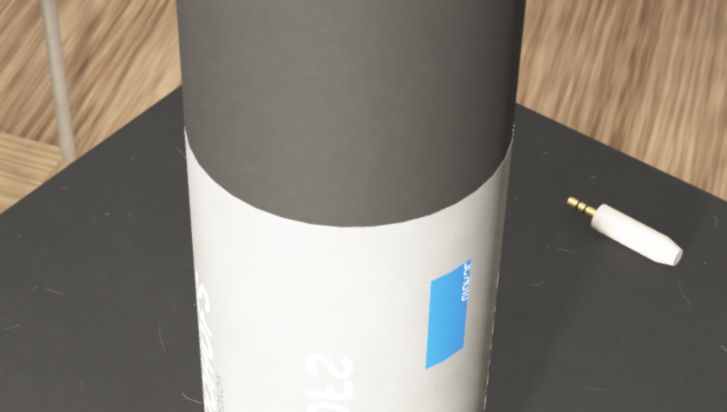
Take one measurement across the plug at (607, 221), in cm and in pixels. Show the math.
True size ≈ 5.0 cm
Endpoints: (567, 200), (679, 258)
Size in the image = √((679 − 567)² + (258 − 200)²) = 126 px
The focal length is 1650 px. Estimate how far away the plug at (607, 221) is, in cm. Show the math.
Depth = focal length × true size / size in the image = 1650 × 5.0 / 126 = 65.5 cm
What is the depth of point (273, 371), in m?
0.452
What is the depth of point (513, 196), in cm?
65.3
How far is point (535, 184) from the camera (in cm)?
65.8
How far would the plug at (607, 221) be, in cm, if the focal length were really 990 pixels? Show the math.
Depth = focal length × true size / size in the image = 990 × 5.0 / 126 = 39.3 cm
